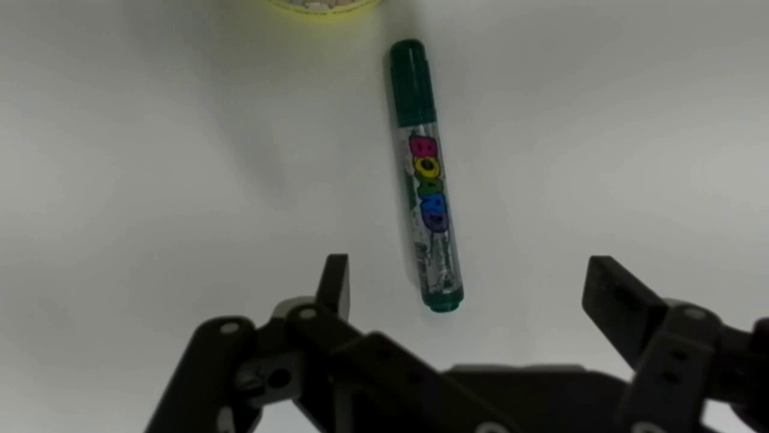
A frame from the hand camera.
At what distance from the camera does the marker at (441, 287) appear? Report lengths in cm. I'd estimate 19.9 cm.
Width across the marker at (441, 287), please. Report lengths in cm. Just about 1.7 cm.
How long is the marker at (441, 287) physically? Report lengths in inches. I'd say 4.7 in.
